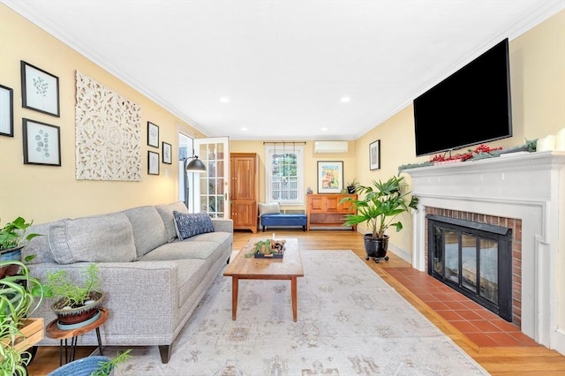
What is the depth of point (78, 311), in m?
1.309
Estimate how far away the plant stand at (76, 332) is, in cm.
129.8
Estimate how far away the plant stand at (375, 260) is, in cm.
368.8
